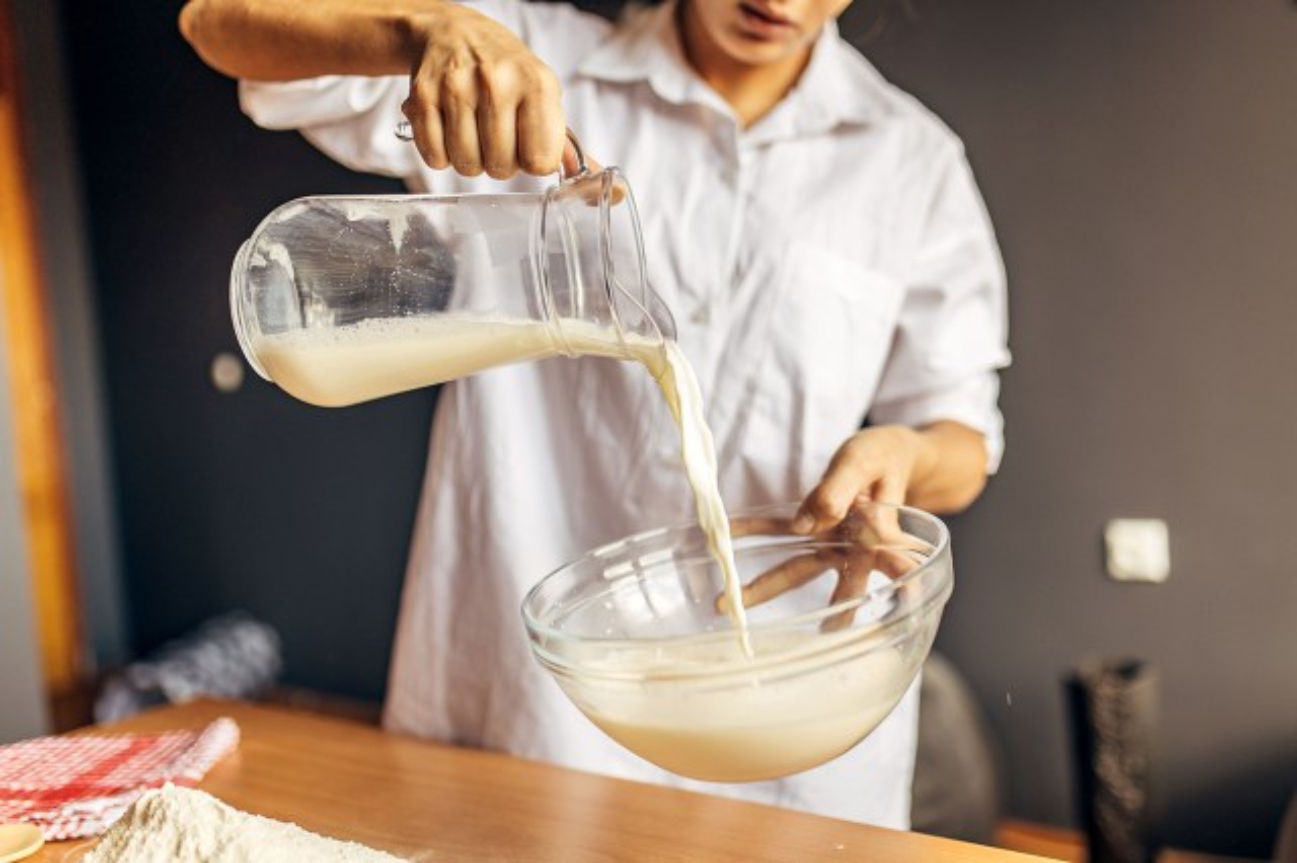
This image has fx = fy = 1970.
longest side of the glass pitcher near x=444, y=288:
23.9 cm.
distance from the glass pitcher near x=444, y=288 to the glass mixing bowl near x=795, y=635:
29.1 cm.
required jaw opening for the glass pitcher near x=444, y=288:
10.7 cm.
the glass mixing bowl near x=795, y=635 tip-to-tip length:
22.1 cm.
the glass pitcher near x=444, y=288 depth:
114.3 cm.
